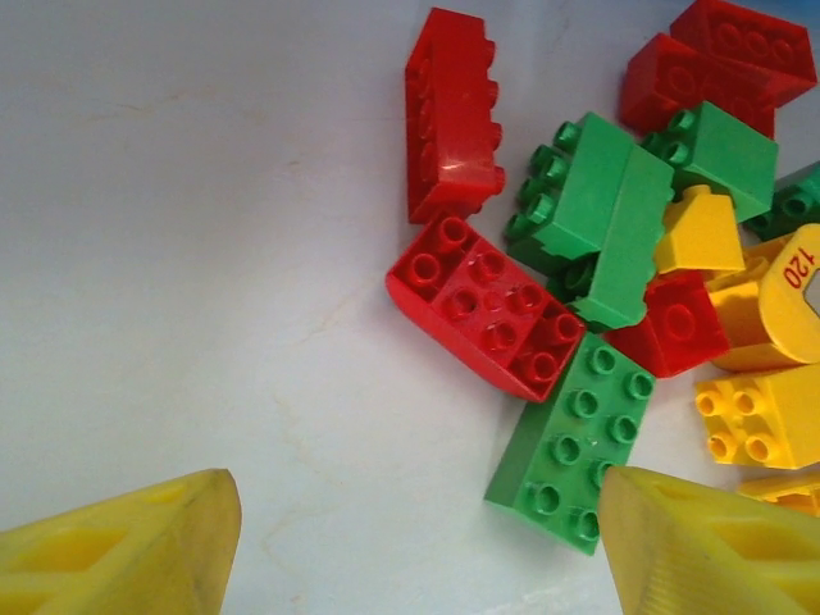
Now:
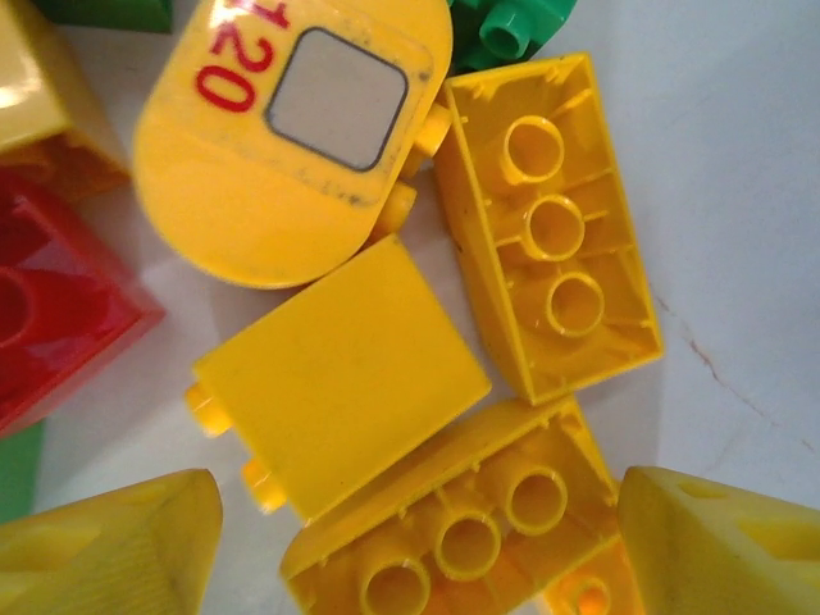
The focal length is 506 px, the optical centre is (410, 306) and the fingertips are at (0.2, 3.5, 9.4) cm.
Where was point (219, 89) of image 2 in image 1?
[790, 277]
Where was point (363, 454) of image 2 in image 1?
out of view
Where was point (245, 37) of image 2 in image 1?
[800, 262]
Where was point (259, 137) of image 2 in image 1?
[800, 300]
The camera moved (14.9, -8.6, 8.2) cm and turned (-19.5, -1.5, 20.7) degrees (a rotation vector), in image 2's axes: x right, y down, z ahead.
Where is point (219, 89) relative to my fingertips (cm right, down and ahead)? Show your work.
Match in image 1: (790, 277)
Lens distortion: small
With the camera's turn undone = (790, 277) rotated by (19.5, 1.5, -20.7) degrees = (791, -70)
Parallax in x = 791 - 219 = 572 px
Pixels from centre = 791 - 410 = 381 px
Depth = (focal length * move right - pixels from centre * move ahead) / parallax = (506 * 14.9 - 381 * 8.2) / 572 = (7539.4 - 3124.2) / 572 = 4415.2 / 572 = 7.7 cm
Right of the camera = (x - centre x) * depth / focal length = (219 - 410) * 7.7 / 506 = -2.9 cm
Down from the camera = (y - centre y) * depth / focal length = (89 - 306) * 7.7 / 506 = -3.3 cm
From the fingertips = (right, down, depth) - fingertips = (-2.9, -3.3, 7.7) - (0.2, 3.5, 9.4) = (-3.1, -6.8, -1.7) cm
Between the fingers? no
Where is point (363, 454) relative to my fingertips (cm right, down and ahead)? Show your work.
Match in image 1: out of view, so can't triangulate
Estimated depth ~ 8.1 cm
Right of the camera = (x - centre x) * depth / focal length = (363 - 410) * 8.1 / 506 = -0.8 cm
Down from the camera = (y - centre y) * depth / focal length = (454 - 306) * 8.1 / 506 = 2.4 cm
From the fingertips = (right, down, depth) - fingertips = (-0.8, 2.4, 8.1) - (0.2, 3.5, 9.4) = (-1.0, -1.1, -1.3) cm
Between the fingers? maybe
